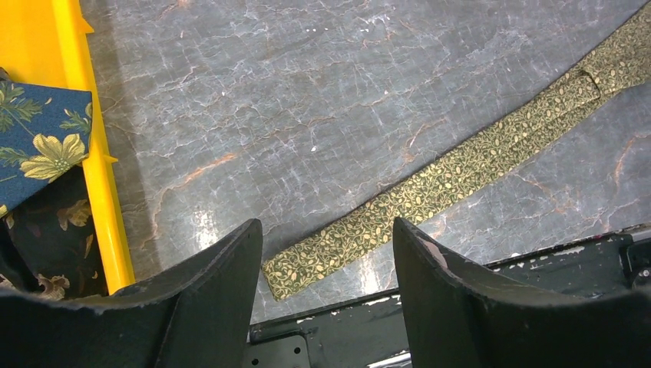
- Length of the straight line joining the surface at (283,169) and the surface at (139,107), in inches? A rough figure will do.
= 6
- Estimate how far the surface at (168,52) lies from the surface at (408,56) in the physical scene. Answer in inches. A rough figure will do.
= 10
- In this image, which is closer: the surface at (413,67) or the surface at (168,52)?
= surface at (168,52)
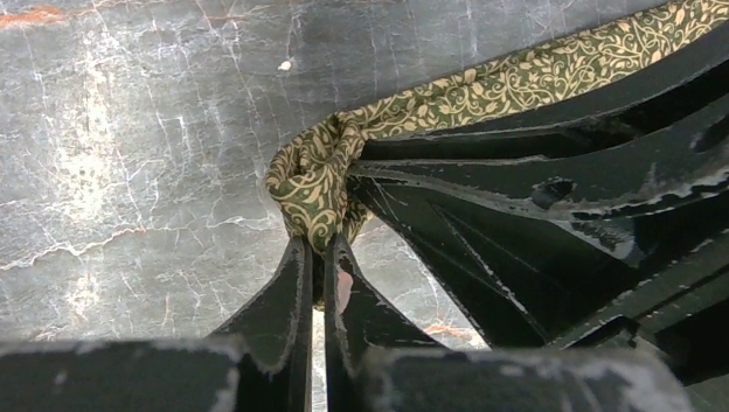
- Length of the straight line joining the surface at (82,232) and the surface at (588,174), in inches? A rough figure will do.
= 7
- Estimate how far the surface at (685,15) lies from the surface at (664,244) in the physical scene. Answer in inches. A rough figure will do.
= 8
- In this image, which is closer: the surface at (214,145) or the surface at (664,244)?
= surface at (664,244)
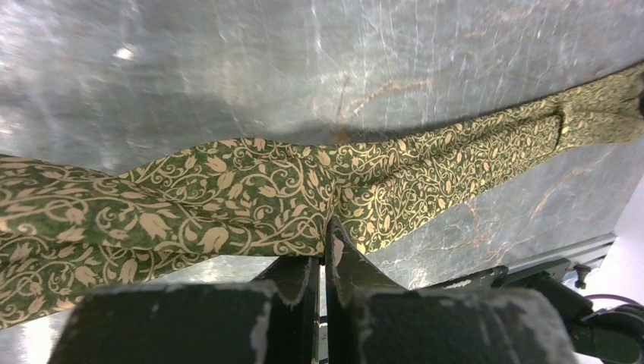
- Length of the straight line joining the surface at (513,34) and the surface at (37,67), in inches? A rough figure will do.
= 10
- Estimate how far the surface at (381,47) lies from the surface at (192,193) in the physical scene. Answer in inches. A rough figure will do.
= 5
- In this image, which is closer: the surface at (482,346) or the surface at (192,193)?
= surface at (482,346)
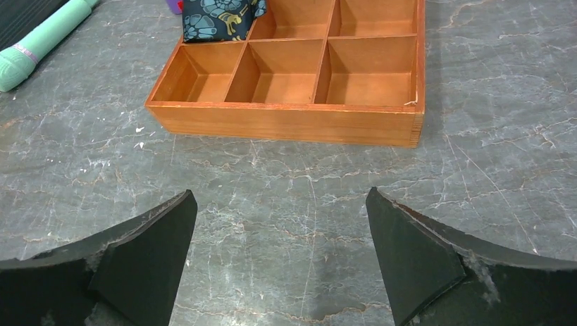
- Length of the straight line joining the surface at (242,163) and the surface at (38,98), in inches? A rough figure will do.
= 14
- Estimate how far the surface at (170,172) lies from the surface at (416,27) in the physical scene. Answer in inches. A rough figure will do.
= 11
- In this image, which is closer: the surface at (390,184) or the surface at (170,172)?
= surface at (390,184)
